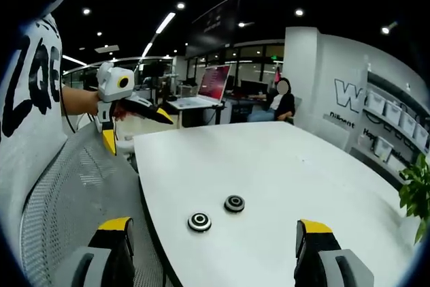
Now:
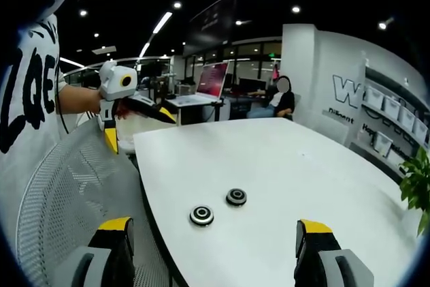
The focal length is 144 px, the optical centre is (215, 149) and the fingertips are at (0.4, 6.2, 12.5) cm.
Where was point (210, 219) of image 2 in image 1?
[208, 226]
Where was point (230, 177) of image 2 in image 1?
[229, 182]
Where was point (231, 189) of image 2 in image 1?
[229, 196]
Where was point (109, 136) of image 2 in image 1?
[107, 138]
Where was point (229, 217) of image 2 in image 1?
[227, 223]
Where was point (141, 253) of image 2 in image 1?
[139, 256]
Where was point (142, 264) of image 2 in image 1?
[141, 266]
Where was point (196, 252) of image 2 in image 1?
[194, 257]
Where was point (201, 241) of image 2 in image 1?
[199, 246]
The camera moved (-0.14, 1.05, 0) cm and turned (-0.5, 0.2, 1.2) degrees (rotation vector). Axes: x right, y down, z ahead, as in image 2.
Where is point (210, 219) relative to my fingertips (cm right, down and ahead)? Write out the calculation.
Match in image 1: (208, 226)
Lens distortion: small
With the camera's turn undone = (208, 226) rotated by (0.5, -0.2, -1.2) degrees = (209, 225)
Parallax in y = 225 − 219 = 6 px, too small to triangulate
Depth by eye ≈ 23.2 cm
Right of the camera ≈ -0.8 cm
Down from the camera ≈ 12.3 cm
Offset = (right, down, depth) − fingertips = (-0.8, 12.3, 23.2) − (0.4, 6.2, 12.5) = (-1.2, 6.1, 10.7) cm
Between the fingers? no
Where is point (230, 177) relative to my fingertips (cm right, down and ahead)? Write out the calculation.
Match in image 1: (229, 182)
Lens distortion: small
With the camera's turn undone = (229, 182) rotated by (0.5, -0.2, -1.2) degrees = (229, 180)
Parallax in y = 180 − 177 = 3 px, too small to triangulate
Depth by eye ≈ 37.2 cm
Right of the camera ≈ 4.2 cm
Down from the camera ≈ 7.3 cm
Offset = (right, down, depth) − fingertips = (4.2, 7.3, 37.2) − (0.4, 6.2, 12.5) = (3.8, 1.1, 24.7) cm
Between the fingers? no
